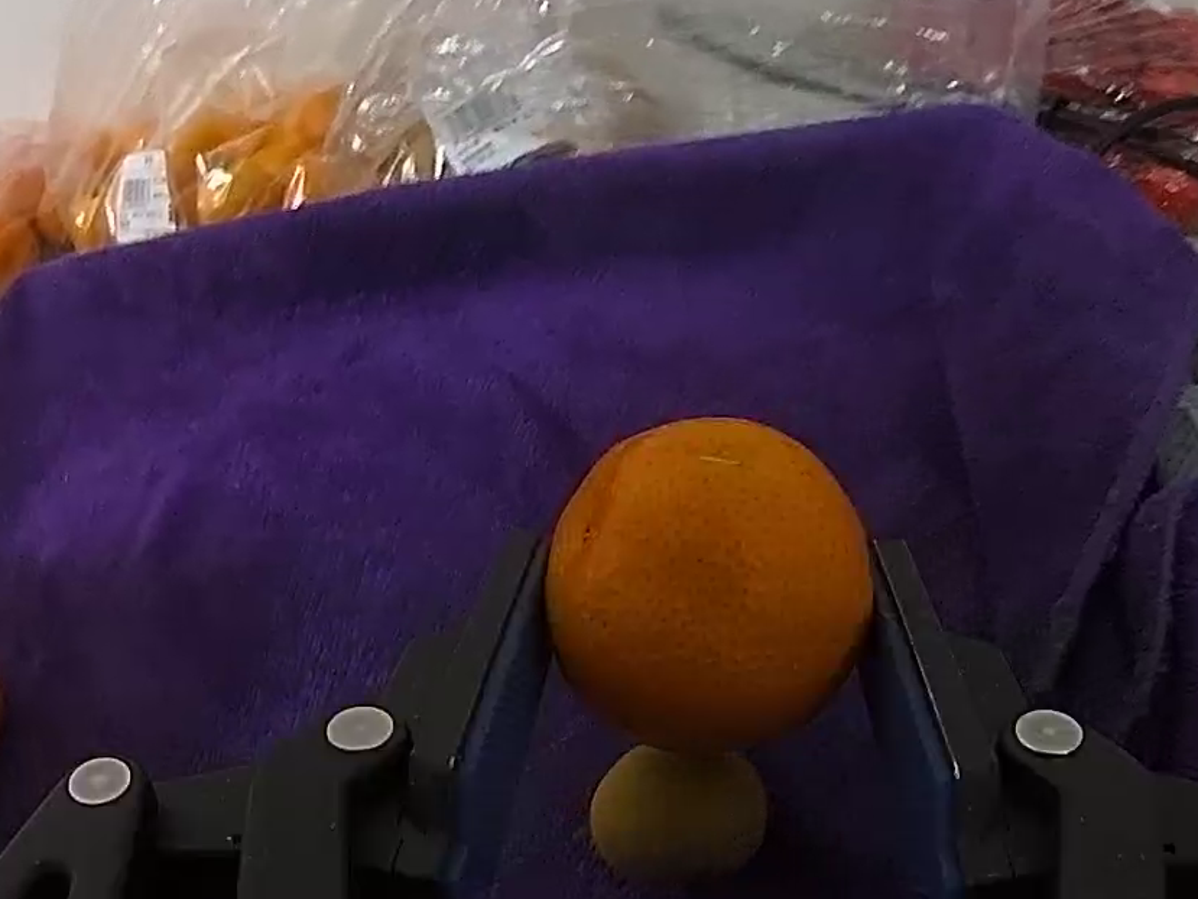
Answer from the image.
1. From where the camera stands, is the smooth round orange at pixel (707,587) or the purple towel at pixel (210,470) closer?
smooth round orange
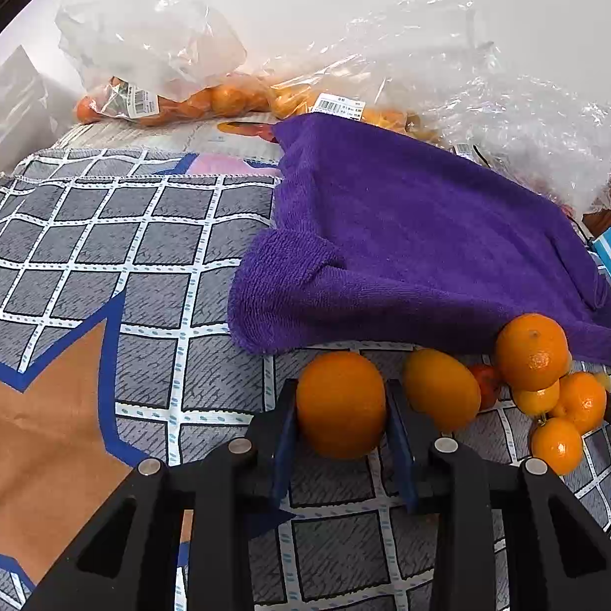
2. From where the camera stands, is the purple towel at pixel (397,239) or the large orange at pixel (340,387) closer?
large orange
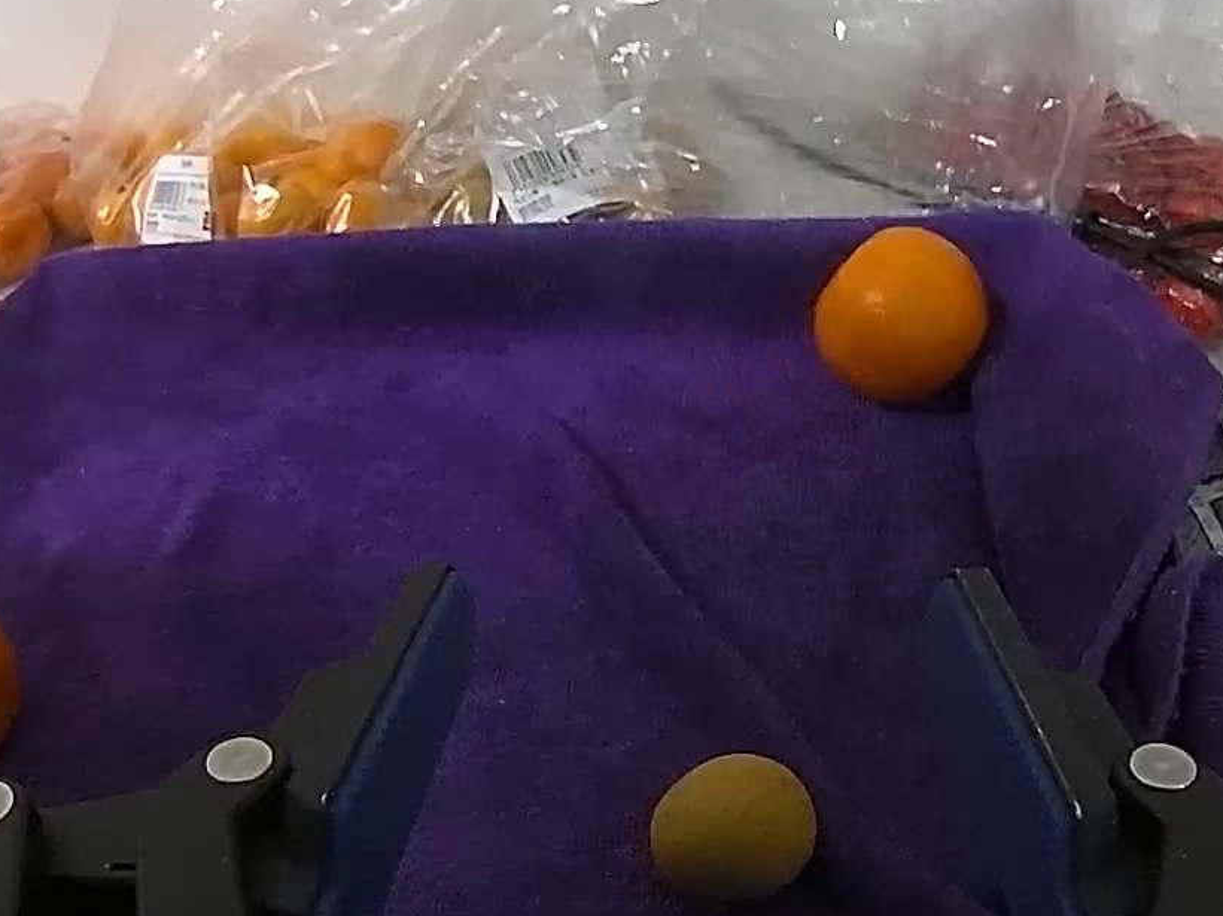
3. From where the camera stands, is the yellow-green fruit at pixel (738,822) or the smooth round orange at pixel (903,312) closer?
yellow-green fruit
